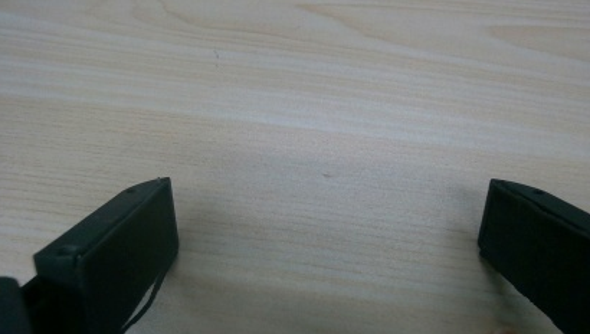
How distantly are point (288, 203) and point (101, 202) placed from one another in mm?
60

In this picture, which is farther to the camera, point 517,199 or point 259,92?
point 259,92

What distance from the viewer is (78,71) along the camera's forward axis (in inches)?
4.98

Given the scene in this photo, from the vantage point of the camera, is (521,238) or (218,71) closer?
(521,238)

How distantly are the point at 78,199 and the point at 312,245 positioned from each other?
77mm

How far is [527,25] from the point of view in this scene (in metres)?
0.136

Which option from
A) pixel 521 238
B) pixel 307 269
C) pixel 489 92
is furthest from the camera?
pixel 489 92

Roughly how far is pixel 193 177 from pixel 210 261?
0.028m

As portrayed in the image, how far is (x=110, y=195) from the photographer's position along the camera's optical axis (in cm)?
10.2

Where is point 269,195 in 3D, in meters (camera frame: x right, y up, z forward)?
(-0.008, -0.009, 0.101)

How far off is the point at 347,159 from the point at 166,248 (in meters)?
0.062

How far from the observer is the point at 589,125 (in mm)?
112

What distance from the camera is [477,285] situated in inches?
3.47

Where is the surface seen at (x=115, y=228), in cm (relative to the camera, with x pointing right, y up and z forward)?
(-3.3, -1.1, 5.8)

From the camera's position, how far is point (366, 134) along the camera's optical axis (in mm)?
111

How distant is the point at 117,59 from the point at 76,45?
21 mm

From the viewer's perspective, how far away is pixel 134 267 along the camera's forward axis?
2.53 inches

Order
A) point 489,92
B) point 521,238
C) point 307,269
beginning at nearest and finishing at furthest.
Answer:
point 521,238
point 307,269
point 489,92

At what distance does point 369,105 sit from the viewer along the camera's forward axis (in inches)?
4.61

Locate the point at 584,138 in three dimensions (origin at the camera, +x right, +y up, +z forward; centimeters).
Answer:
(10.4, 1.0, 11.0)

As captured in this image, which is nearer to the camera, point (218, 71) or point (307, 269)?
point (307, 269)

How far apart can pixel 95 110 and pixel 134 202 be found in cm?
7.1

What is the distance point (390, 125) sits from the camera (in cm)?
11.3
